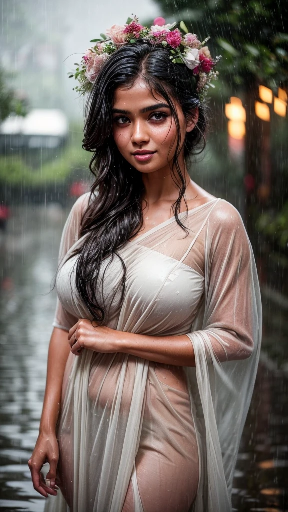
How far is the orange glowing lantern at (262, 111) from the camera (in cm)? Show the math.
Edge pixels: (262, 102), (262, 120)
Real size ~ 11.1 cm
Size in the image = 120 - 102 = 18 px
Focal length ~ 590 px
Distance = focal length * real size / size in the image = 590 * 11.1 / 18 = 363.8 cm
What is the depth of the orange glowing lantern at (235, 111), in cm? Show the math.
Edge pixels: (225, 112), (245, 112)
Real size ~ 12.9 cm
Size in the image = 245 - 225 = 20 px
Distance = focal length * real size / size in the image = 590 * 12.9 / 20 = 380.6 cm
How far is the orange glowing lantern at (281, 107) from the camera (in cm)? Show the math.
Edge pixels: (280, 99), (280, 116)
Real size ~ 10.5 cm
Size in the image = 116 - 99 = 17 px
Distance = focal length * real size / size in the image = 590 * 10.5 / 17 = 364.4 cm
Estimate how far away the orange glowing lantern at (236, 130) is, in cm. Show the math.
Edge pixels: (236, 120), (236, 140)
Real size ~ 12.4 cm
Size in the image = 140 - 120 = 20 px
Distance = focal length * real size / size in the image = 590 * 12.4 / 20 = 365.8 cm
